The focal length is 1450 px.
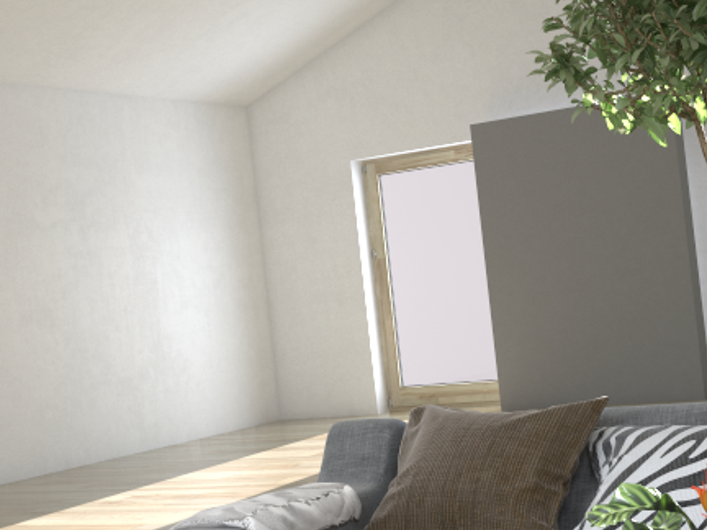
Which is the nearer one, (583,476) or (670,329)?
(583,476)

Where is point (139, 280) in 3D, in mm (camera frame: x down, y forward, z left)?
(122, 11244, 1661)

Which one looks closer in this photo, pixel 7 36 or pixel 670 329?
pixel 7 36

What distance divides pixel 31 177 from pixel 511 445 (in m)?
7.62

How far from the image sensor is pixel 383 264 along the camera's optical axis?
40.5ft

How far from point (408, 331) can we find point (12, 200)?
147 inches

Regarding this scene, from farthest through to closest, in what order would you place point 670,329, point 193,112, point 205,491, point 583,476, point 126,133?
point 193,112
point 126,133
point 670,329
point 205,491
point 583,476

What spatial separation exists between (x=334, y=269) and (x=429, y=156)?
1263 mm

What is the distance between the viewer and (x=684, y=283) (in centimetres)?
1054

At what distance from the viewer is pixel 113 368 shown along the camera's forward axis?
35.7ft

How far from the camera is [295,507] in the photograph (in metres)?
3.22

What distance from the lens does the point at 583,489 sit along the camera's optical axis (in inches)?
130

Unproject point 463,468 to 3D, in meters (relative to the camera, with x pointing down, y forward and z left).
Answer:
(0.46, 3.27, -0.25)

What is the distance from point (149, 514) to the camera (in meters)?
7.48

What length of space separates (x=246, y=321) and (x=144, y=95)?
7.13 feet

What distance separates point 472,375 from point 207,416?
7.23 feet

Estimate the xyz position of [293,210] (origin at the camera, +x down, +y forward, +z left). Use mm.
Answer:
(-473, 12574, 520)

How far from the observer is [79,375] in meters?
10.5

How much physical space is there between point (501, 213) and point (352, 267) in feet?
5.30

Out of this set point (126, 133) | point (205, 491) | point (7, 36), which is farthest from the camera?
point (126, 133)

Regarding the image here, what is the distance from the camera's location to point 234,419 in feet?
39.8

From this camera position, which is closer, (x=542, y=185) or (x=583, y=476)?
(x=583, y=476)

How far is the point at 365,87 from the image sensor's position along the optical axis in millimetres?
12167
